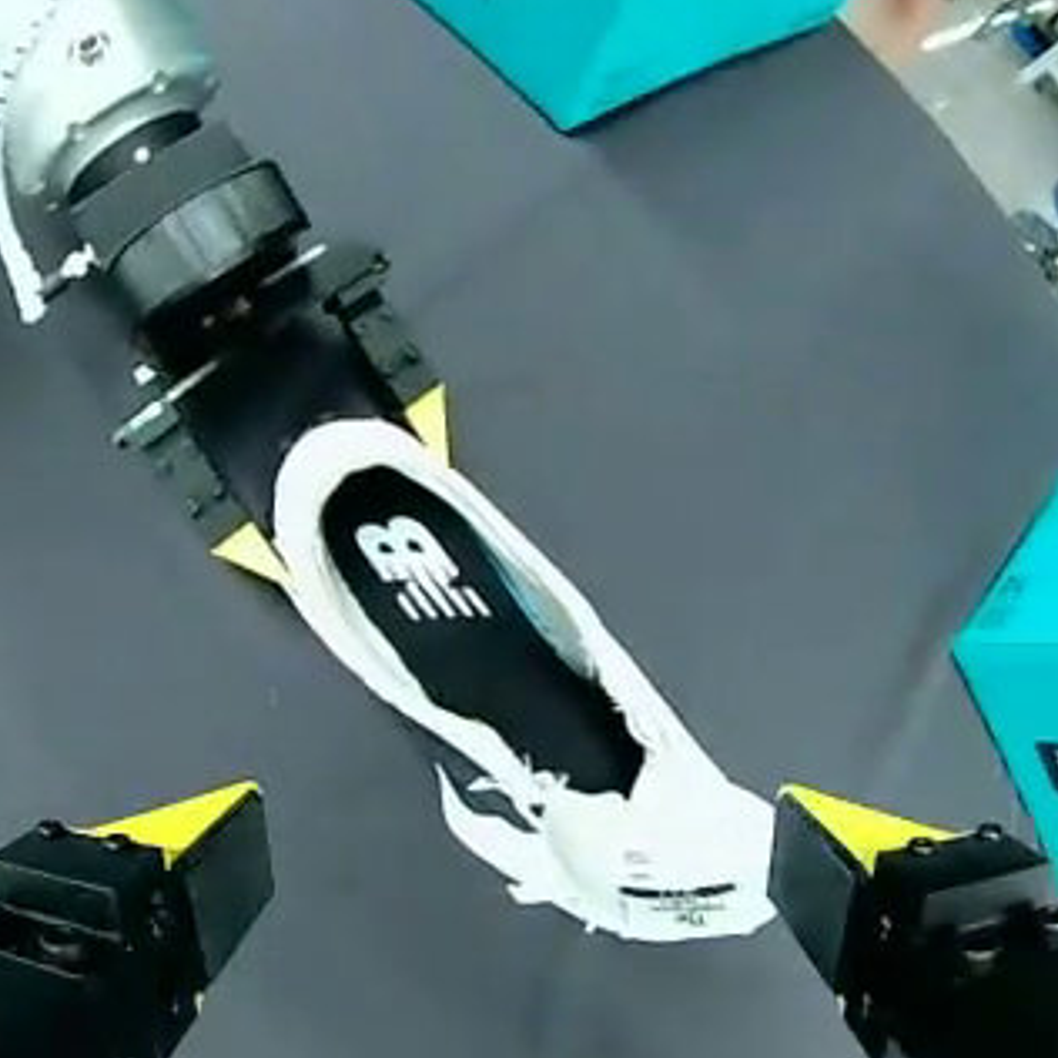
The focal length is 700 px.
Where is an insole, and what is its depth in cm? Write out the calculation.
Location: (410, 557)
Edge pixels: (423, 684), (520, 607)
Apparent size = √((520 - 423)² + (684 - 607)²) = 124 px
Real size ≈ 5.4 cm
Distance = focal length · real size / apparent size = 700 · 5.4 / 124 = 30.5 cm
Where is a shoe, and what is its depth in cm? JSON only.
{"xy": [483, 597], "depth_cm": 28.9}
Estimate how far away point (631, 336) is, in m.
0.360
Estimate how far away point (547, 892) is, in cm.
31.6
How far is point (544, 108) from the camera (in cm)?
35.7
